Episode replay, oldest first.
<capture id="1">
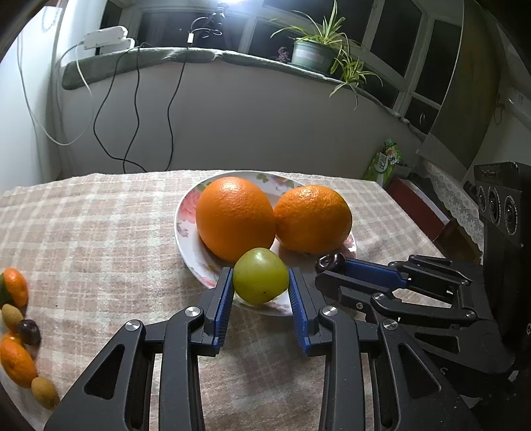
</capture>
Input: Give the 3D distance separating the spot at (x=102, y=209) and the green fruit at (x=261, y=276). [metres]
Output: 0.207 meters
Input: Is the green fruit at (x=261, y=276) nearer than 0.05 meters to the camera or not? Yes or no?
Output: no
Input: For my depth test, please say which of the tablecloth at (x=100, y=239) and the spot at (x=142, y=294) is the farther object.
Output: the tablecloth at (x=100, y=239)
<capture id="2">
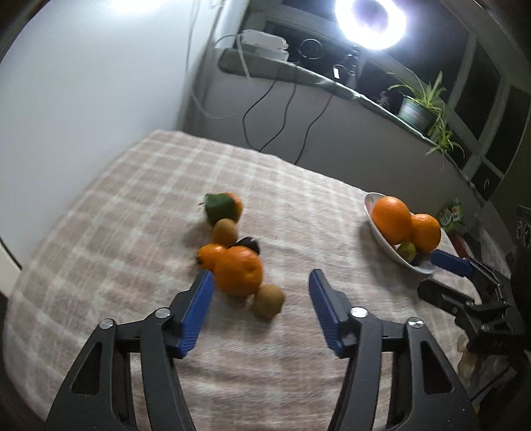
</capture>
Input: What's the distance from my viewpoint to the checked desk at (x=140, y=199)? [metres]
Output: 0.205 meters
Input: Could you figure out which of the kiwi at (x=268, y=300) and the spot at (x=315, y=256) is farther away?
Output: the spot at (x=315, y=256)
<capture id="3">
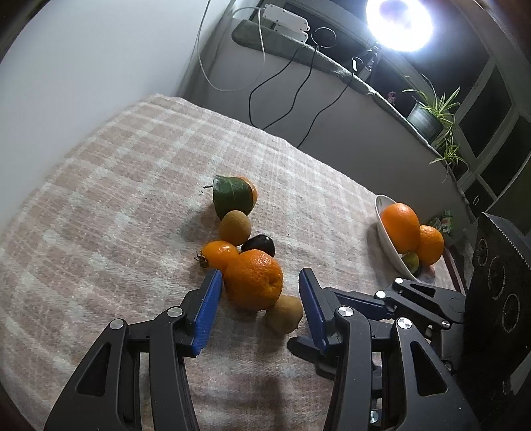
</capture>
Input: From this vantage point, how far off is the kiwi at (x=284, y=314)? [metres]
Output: 0.123 meters
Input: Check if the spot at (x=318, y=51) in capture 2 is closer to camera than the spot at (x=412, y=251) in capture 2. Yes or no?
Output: no
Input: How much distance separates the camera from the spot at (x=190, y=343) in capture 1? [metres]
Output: 0.064 meters
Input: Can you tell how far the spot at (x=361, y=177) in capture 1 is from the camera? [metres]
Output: 0.859 meters
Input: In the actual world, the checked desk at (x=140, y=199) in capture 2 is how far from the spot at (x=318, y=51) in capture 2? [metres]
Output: 1.410 meters
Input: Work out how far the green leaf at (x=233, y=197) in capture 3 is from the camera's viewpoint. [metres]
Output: 0.154 meters
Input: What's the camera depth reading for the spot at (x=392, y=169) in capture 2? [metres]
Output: 0.643 meters
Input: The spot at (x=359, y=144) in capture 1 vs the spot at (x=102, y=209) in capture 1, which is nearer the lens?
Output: the spot at (x=102, y=209) in capture 1
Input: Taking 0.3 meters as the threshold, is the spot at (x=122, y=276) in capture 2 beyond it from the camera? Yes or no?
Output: no
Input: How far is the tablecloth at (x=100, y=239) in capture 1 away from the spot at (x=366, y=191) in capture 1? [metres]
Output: 0.447 meters
